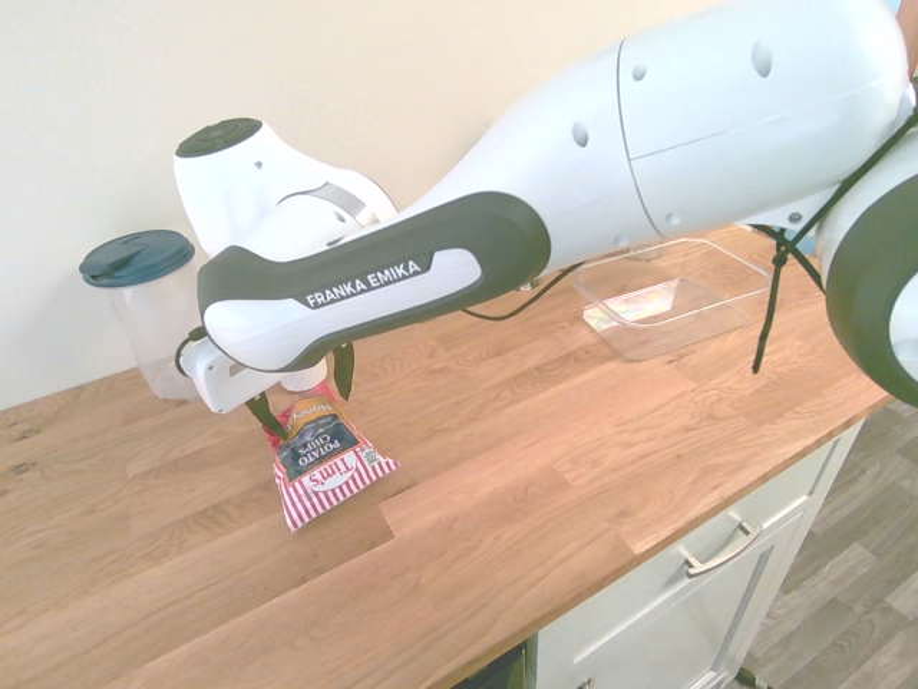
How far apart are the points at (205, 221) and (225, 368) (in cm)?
15.0
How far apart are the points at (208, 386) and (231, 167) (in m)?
0.216
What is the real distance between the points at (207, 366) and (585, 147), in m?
0.396
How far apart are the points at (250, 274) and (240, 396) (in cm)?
24.5
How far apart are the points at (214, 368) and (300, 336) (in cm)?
20.1
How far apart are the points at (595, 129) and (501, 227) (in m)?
0.065
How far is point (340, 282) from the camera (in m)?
0.330
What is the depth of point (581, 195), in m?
0.288
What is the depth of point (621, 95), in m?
0.276
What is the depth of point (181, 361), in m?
0.513
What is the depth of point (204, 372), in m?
0.519
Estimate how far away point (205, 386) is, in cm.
52.9
